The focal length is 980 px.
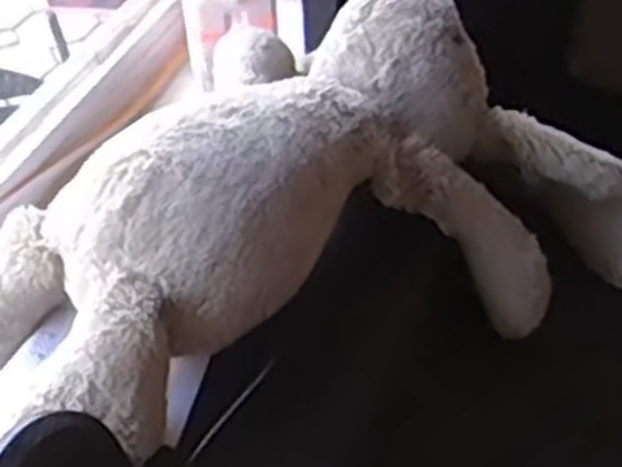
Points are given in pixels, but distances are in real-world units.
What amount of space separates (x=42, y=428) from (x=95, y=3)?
201.6 centimetres

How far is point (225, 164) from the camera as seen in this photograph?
1.581 ft

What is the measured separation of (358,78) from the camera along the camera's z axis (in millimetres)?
582

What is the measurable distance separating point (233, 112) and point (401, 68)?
0.12 metres

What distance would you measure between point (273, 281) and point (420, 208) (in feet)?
0.45

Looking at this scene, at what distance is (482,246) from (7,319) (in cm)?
27.6

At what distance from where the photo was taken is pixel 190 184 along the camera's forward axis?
473mm

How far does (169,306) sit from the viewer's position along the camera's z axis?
0.46 meters

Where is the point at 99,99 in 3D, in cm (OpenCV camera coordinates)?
(-20.6, -13.1, 94.9)

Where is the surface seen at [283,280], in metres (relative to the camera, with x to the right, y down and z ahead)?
(-0.014, 0.023, 0.486)

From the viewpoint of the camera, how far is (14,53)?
269.0 centimetres

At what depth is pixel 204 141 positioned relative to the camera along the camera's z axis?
0.49 meters

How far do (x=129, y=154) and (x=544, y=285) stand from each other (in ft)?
0.89

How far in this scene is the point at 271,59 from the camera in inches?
26.58

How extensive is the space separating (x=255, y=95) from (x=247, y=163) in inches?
2.52

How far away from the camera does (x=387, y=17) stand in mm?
583

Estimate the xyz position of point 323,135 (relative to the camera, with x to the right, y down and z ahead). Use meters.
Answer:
(0.007, -0.052, 0.522)

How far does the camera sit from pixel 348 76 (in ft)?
1.92
